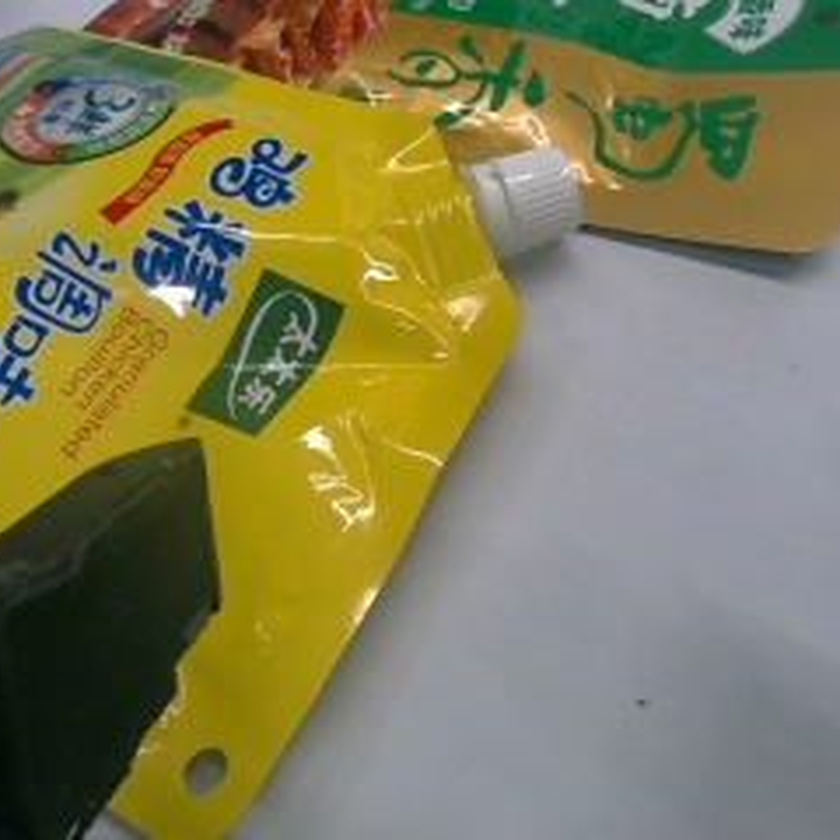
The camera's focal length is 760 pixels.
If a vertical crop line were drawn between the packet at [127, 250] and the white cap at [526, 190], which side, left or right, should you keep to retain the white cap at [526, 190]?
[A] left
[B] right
B
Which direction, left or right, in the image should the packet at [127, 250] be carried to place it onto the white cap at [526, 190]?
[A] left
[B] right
B
